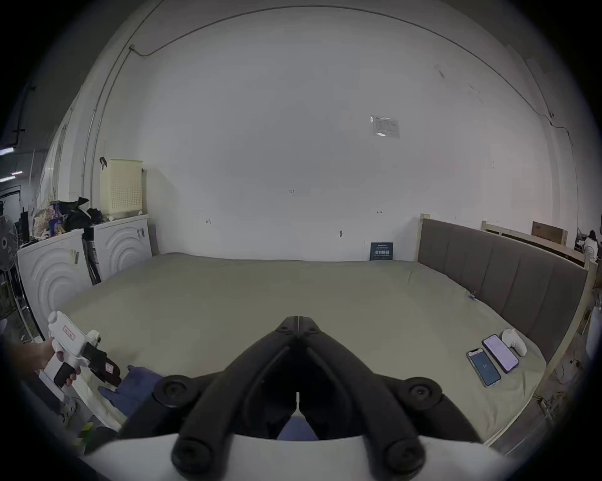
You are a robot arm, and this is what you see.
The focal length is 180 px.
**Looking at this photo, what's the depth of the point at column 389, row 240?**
around 1164 millimeters

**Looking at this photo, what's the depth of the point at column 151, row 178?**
around 1167 millimeters

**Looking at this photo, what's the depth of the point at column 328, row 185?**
around 1118 millimeters

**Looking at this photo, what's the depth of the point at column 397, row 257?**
around 1181 millimeters

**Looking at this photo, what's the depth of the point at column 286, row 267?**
around 1053 millimeters

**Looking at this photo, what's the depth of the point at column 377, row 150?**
around 1046 millimeters

